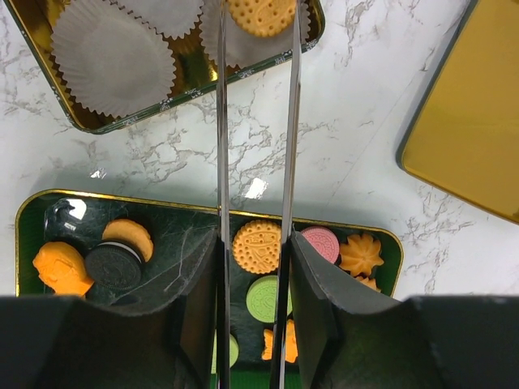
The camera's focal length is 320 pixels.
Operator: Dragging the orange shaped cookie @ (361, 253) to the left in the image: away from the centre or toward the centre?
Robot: Toward the centre
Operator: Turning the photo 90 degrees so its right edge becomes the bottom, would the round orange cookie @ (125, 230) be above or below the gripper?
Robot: Above
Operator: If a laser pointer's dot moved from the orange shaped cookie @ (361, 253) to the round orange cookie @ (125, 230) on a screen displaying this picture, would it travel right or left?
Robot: Left
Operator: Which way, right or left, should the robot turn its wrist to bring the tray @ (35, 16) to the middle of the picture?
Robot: Left
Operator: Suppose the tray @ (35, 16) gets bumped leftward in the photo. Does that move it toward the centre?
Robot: No
